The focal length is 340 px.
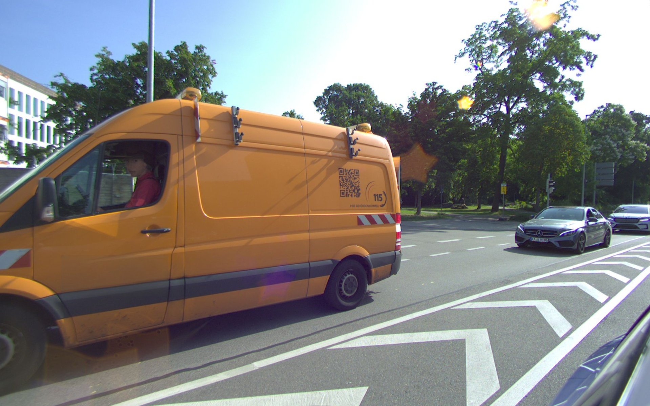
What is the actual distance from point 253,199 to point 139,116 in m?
1.39

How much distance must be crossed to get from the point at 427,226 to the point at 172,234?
62.5 feet

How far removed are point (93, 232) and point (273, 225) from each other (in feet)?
5.79

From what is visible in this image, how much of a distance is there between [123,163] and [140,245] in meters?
0.75

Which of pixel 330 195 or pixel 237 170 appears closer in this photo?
pixel 237 170

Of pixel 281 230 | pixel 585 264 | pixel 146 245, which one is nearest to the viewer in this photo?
pixel 146 245

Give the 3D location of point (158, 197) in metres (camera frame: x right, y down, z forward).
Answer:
(-1.66, -0.01, 3.44)

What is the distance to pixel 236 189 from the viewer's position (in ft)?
12.4

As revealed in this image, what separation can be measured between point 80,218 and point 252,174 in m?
1.69

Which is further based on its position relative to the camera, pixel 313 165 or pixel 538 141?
pixel 538 141

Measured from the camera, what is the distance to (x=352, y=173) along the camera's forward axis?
4.83 meters

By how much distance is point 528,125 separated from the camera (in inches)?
1098

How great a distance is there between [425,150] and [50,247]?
29.2 metres

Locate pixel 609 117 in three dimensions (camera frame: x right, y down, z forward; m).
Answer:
(33.17, -9.01, 38.62)

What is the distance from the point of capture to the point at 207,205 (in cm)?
354

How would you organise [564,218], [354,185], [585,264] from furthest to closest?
[564,218]
[585,264]
[354,185]

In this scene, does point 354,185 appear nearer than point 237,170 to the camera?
No

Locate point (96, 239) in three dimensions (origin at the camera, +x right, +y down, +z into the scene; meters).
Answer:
(-1.96, 0.34, 2.94)

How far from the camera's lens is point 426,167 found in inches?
1232

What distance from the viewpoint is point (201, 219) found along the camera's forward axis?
137 inches

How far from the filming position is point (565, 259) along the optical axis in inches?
350

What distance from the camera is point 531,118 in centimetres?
2776

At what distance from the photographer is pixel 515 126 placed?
108 ft
